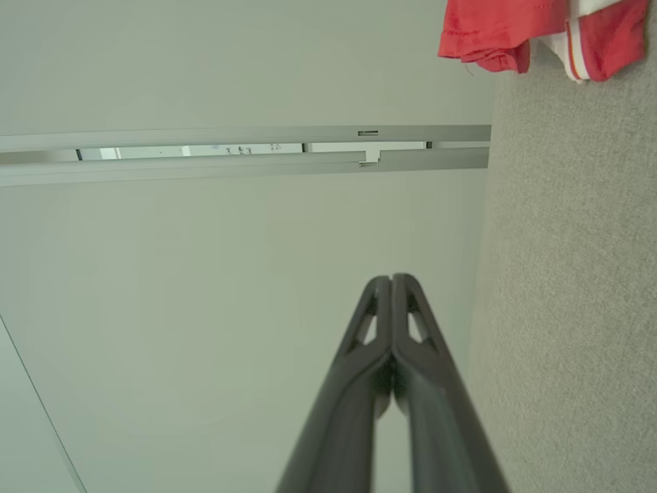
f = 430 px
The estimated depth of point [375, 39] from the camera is 68.5 cm.
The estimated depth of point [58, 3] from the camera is 67.2 cm.
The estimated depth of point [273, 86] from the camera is 71.7 cm.
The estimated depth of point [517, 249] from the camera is 33.5 cm.
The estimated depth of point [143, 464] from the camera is 103.1 cm.
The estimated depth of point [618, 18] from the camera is 18.1 cm.
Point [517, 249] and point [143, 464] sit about 103.2 cm from each other.
